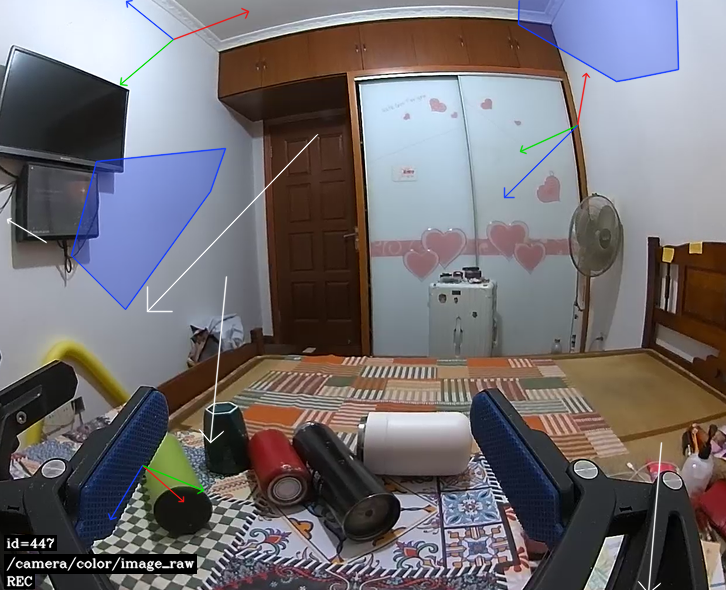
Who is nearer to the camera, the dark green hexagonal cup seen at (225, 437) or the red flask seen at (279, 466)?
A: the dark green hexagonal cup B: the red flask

B

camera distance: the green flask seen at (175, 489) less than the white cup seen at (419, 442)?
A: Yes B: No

A

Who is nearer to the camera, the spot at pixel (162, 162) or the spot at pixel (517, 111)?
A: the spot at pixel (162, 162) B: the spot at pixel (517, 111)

A

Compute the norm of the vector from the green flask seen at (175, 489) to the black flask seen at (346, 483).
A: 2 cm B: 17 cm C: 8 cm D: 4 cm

B

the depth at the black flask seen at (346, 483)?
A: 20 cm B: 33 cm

B

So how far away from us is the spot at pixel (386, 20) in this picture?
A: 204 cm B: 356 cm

A

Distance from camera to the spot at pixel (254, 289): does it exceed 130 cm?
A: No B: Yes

B

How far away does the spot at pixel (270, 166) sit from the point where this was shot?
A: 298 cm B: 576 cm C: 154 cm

A

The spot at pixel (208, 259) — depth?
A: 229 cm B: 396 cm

A

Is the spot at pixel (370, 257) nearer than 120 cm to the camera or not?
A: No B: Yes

A

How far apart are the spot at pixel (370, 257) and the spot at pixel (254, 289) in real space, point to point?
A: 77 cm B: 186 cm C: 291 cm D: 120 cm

D

